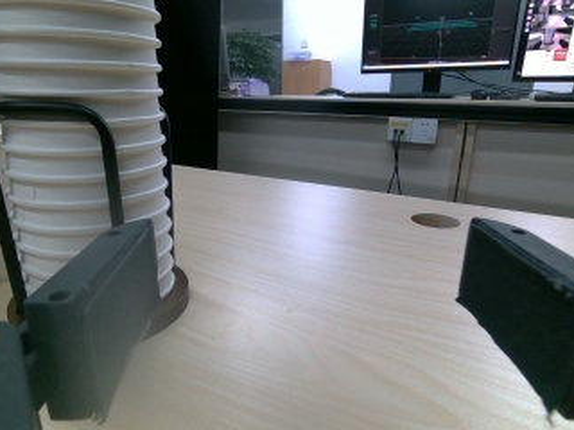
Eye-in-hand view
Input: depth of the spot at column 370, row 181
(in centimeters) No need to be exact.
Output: Approx. 154 cm
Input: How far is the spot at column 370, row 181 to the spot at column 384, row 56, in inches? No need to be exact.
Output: Approx. 24 in
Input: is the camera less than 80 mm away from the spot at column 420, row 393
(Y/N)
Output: N
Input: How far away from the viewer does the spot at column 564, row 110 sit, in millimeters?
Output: Approx. 1107 mm
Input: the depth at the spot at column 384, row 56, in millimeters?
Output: Approx. 1717 mm
